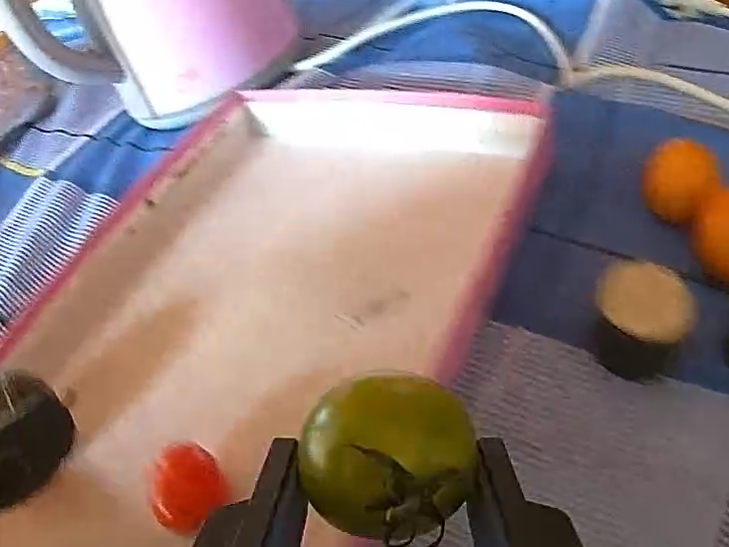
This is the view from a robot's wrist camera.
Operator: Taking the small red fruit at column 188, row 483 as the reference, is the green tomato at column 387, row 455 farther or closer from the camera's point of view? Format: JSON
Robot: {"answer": "closer"}
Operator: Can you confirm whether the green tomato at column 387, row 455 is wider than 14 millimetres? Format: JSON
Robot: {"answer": true}
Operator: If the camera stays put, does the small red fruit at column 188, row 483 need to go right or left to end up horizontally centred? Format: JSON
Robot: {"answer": "right"}
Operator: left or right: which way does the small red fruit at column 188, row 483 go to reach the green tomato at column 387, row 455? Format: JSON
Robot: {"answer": "right"}
